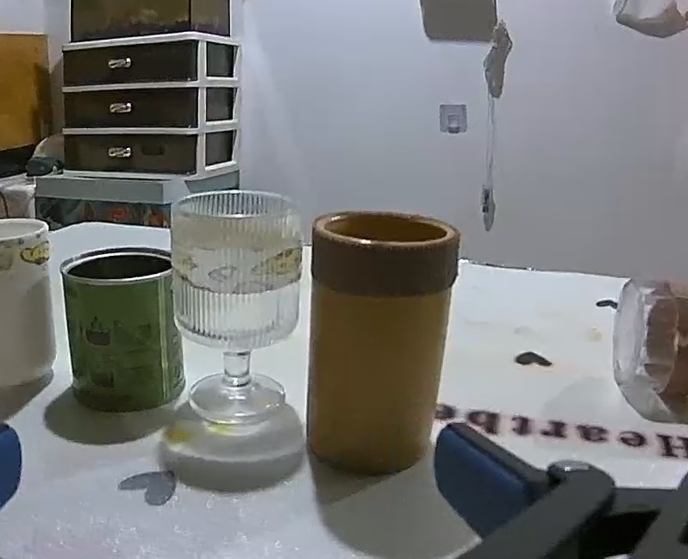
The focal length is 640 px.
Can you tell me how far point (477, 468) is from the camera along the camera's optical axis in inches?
4.52

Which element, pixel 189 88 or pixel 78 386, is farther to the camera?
pixel 189 88

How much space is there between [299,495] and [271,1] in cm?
122.3

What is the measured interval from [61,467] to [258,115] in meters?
1.173

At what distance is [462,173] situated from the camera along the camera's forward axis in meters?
1.283

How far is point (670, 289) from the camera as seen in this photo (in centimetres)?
38.7

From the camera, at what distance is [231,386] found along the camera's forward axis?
0.380 m

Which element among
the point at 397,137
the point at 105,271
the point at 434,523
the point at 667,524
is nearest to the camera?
the point at 667,524

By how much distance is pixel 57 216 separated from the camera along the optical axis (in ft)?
3.999

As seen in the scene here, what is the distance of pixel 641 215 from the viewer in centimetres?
118.9

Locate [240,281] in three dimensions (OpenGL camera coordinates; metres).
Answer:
(-0.053, -0.001, -0.329)

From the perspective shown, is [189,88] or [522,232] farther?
[522,232]

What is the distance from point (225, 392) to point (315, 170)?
104.3cm

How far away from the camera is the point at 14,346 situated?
0.362 meters

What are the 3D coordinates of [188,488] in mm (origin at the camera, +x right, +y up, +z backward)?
(-73, -103, -295)

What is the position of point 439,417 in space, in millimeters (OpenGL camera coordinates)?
(59, -82, -380)

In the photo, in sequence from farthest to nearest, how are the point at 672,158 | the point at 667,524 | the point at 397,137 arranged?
the point at 397,137
the point at 672,158
the point at 667,524

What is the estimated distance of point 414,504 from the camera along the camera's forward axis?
0.967 ft

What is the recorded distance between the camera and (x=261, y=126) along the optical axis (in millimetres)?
1380

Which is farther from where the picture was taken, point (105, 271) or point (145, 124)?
point (145, 124)

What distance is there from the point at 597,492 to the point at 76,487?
271 mm

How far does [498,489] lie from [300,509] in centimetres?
19.9

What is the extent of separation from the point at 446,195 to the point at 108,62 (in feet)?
2.435
